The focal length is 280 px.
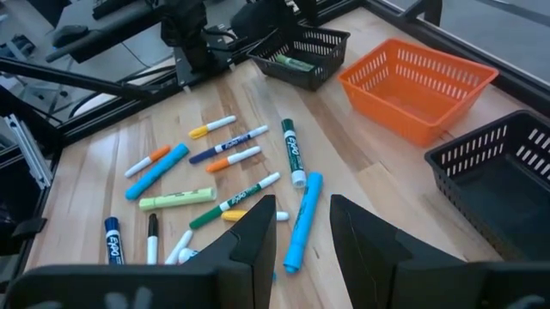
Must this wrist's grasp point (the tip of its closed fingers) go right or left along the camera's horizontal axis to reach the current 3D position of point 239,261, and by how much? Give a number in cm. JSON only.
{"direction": "left", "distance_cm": 1.8}

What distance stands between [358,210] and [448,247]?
23.9cm

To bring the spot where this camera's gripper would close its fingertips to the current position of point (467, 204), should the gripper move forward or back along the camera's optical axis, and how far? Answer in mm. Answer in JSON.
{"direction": "forward", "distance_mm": 138}

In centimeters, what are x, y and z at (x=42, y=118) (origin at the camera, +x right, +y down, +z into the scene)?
(-47.2, -7.5, 55.7)

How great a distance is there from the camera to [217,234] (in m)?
0.354

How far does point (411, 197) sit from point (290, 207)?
5.46 inches

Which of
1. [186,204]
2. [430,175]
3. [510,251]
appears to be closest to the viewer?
[510,251]

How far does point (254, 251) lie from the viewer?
6.3 cm

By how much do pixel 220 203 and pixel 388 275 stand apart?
1.113 ft

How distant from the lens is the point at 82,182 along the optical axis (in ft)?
1.664

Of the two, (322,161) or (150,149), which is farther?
(150,149)

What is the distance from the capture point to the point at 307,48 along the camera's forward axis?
1.750ft

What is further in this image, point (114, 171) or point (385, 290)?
point (114, 171)

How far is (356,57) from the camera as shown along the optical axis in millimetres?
494

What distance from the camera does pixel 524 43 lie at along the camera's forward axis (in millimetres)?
1538

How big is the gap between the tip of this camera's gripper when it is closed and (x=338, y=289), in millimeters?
207

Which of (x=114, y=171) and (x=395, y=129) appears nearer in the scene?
(x=395, y=129)

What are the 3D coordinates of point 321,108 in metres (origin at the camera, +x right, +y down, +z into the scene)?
(0.072, -0.075, 0.439)

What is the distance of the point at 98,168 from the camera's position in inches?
20.44

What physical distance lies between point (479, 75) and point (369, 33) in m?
0.255

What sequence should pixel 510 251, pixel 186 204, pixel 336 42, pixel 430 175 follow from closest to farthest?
pixel 510 251
pixel 430 175
pixel 186 204
pixel 336 42

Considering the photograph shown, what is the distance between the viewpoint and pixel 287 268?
0.954 feet

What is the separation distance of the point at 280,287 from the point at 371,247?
25.2 cm

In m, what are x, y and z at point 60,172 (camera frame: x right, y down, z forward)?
(-0.428, 0.034, 0.547)

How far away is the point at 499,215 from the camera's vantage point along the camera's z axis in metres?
0.271

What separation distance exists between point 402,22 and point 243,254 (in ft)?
1.825

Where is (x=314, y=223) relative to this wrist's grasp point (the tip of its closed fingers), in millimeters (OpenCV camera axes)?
(35, 60, 215)
